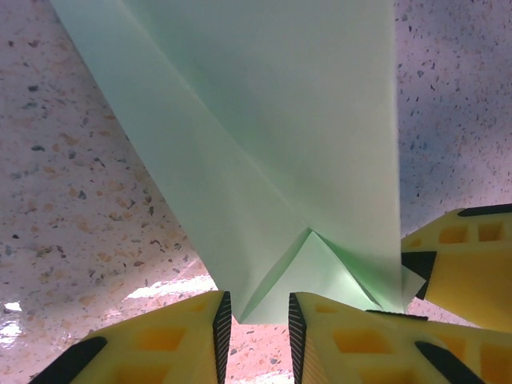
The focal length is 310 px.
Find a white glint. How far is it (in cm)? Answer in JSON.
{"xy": [200, 284], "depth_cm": 11.7}
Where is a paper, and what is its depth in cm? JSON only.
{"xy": [254, 108], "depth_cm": 10.9}
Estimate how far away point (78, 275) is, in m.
0.096
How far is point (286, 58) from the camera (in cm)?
10.9
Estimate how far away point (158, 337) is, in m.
0.069
